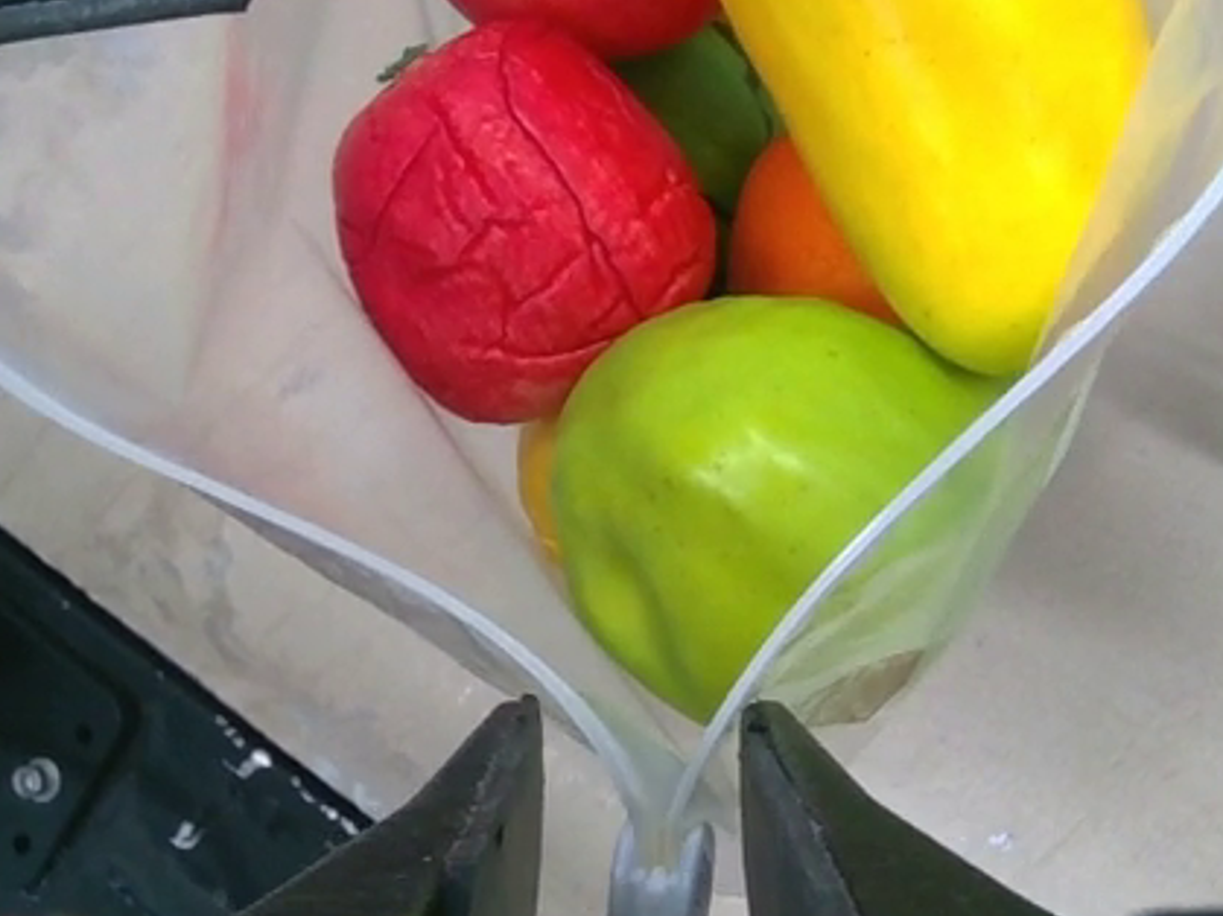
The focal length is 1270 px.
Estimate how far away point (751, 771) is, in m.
0.127
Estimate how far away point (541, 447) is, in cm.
22.6
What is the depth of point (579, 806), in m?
0.347
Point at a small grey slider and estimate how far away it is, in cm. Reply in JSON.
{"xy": [661, 902], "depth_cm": 14.9}
